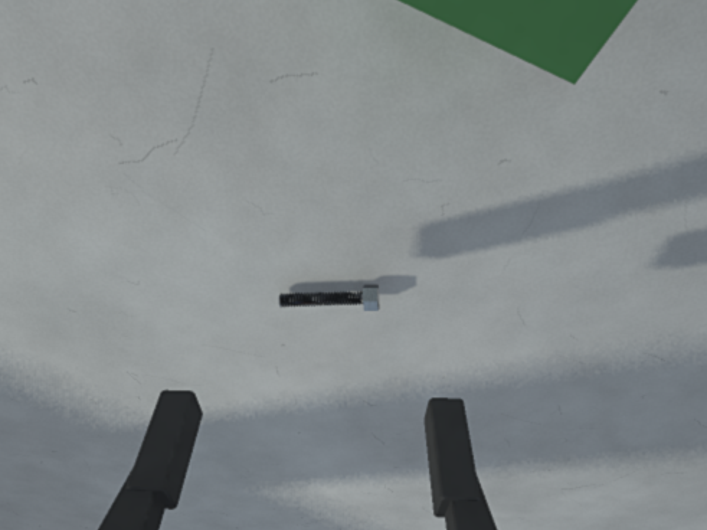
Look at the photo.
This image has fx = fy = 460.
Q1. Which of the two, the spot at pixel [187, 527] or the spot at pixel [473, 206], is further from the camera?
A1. the spot at pixel [187, 527]

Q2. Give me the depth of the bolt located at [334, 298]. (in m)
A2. 0.150 meters

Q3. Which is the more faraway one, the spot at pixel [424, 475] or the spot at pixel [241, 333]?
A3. the spot at pixel [424, 475]

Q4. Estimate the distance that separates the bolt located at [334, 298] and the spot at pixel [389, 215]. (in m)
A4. 0.035 meters

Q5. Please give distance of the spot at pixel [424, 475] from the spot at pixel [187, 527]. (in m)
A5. 0.183 meters

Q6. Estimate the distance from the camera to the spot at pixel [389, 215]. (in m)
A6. 0.134 meters

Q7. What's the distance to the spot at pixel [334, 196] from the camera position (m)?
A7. 0.130 meters

